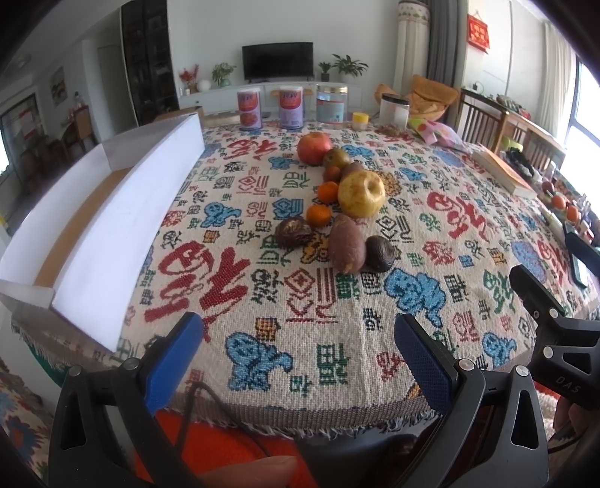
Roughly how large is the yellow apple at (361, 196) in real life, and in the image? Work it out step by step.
True size ≈ 6.3 cm
Edge pixels: (361, 169), (361, 219)
Apparent size = 219 − 169 = 50 px
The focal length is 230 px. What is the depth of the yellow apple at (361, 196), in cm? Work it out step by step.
Distance from the camera = focal length × true size ÷ apparent size = 230 × 6.3 ÷ 50 = 29.0 cm
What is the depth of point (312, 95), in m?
2.251
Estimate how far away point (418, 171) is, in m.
0.411
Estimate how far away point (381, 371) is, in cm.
16.9
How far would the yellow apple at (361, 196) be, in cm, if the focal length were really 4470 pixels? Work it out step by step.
Distance from the camera = focal length × true size ÷ apparent size = 4470 × 6.3 ÷ 50 = 563.2 cm
